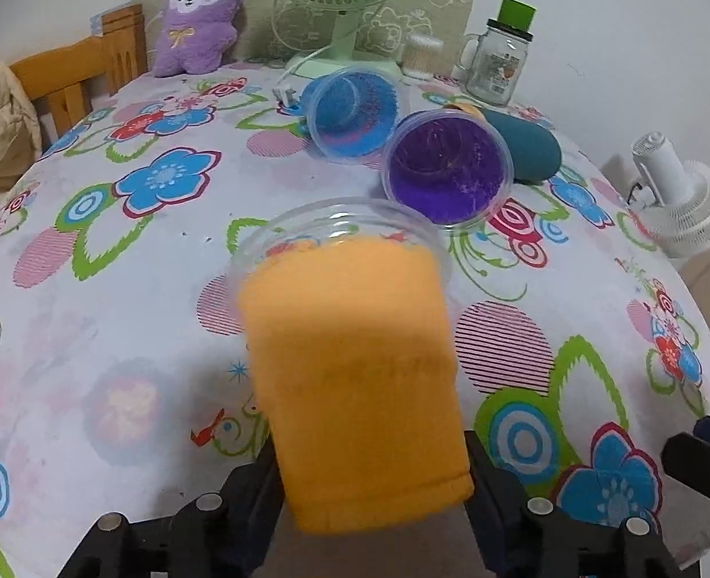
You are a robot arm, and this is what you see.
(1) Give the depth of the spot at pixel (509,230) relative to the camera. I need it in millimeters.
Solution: 235
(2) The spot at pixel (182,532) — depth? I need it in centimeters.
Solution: 6
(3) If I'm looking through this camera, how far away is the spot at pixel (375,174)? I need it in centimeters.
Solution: 26
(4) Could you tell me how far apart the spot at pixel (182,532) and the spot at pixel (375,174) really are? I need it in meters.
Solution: 0.25
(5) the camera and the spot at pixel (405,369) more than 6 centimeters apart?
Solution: Yes
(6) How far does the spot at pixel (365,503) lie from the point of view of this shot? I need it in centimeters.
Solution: 7
